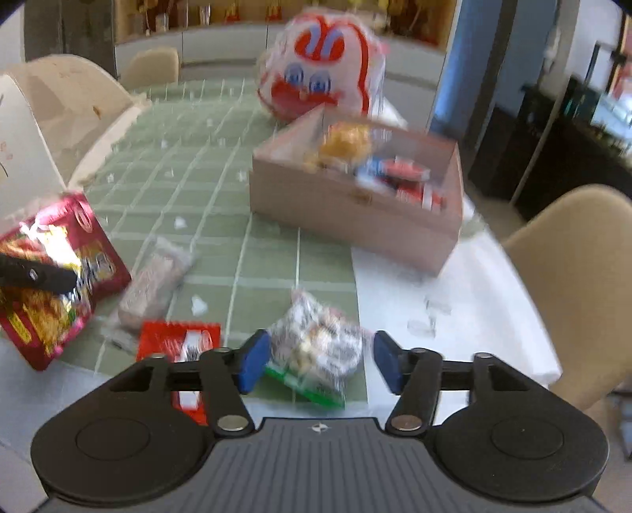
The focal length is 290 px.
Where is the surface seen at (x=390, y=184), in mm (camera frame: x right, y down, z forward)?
(79, -93, 320)

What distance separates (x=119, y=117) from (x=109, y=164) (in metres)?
0.229

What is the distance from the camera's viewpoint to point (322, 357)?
178 mm

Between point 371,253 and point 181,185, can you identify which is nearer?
point 371,253

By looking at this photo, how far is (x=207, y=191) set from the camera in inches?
12.64

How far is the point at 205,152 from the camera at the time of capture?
0.388m

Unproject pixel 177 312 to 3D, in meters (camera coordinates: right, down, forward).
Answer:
(-0.112, 0.036, 0.209)

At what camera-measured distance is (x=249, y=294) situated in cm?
22.9

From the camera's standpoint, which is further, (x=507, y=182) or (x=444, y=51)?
(x=507, y=182)

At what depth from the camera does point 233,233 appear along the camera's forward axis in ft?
0.908

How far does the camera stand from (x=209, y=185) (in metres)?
0.330

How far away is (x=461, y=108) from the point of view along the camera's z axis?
2720 millimetres

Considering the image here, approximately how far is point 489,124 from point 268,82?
2.165 meters

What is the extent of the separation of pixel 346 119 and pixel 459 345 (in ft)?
1.076

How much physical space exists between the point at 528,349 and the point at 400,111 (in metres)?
1.432

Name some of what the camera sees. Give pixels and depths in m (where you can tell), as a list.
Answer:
- open pink box [356, 213]: 0.257 m
- beige chair [577, 284]
- flat red sachet [180, 341]: 0.188 m
- pale wrapped bar [152, 282]: 0.223 m

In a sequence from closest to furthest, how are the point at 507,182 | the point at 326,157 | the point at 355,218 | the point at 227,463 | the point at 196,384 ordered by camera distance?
the point at 227,463, the point at 196,384, the point at 355,218, the point at 326,157, the point at 507,182

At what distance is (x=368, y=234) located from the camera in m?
0.267
